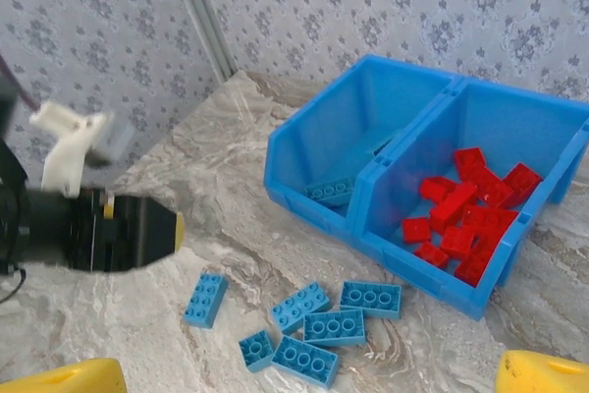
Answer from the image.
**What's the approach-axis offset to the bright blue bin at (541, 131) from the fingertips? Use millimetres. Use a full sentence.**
In the gripper's forward direction, the gap from the tips to the bright blue bin at (541, 131) measures 362 mm.

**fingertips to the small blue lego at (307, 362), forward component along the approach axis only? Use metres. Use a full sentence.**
Only counting the approach direction, the small blue lego at (307, 362) is forward of the fingertip plane by 0.232 m.

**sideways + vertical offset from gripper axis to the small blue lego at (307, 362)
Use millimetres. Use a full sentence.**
The sideways and vertical offset from the gripper's axis to the small blue lego at (307, 362) is 2 mm to the right and 225 mm down.

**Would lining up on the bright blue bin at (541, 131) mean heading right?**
yes

